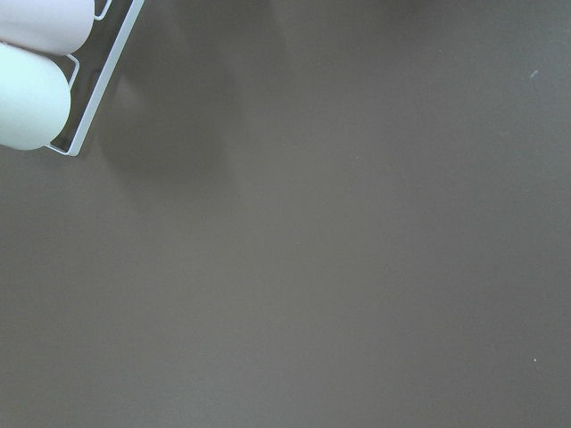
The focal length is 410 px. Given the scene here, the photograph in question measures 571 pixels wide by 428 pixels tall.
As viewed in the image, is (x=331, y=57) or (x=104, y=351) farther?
(x=104, y=351)

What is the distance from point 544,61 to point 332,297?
276mm

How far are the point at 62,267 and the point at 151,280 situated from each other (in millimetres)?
92

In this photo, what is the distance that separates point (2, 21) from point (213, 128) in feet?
0.568

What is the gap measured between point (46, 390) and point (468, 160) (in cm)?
46.0

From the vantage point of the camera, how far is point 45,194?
407 millimetres

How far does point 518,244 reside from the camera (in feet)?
1.188

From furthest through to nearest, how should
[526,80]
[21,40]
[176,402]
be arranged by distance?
[176,402] > [526,80] > [21,40]

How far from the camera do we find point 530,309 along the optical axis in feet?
1.189

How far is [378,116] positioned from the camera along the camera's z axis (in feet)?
1.218

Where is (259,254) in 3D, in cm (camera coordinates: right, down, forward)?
(-2.5, 3.5, 38.6)

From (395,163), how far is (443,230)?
0.073 m

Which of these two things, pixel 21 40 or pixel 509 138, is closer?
pixel 21 40

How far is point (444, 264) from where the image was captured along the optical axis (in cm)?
36.9

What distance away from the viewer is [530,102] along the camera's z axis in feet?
1.173

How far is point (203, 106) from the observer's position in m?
0.388

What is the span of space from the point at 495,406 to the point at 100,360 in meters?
0.371

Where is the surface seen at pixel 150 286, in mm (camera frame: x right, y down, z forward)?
(-130, 67, 398)

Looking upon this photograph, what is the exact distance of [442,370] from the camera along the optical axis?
37.2cm

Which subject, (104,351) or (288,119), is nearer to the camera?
(288,119)

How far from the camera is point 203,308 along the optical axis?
0.393 m

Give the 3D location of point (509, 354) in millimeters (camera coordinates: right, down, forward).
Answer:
(198, 122, 365)

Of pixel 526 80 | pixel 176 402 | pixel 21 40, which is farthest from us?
pixel 176 402
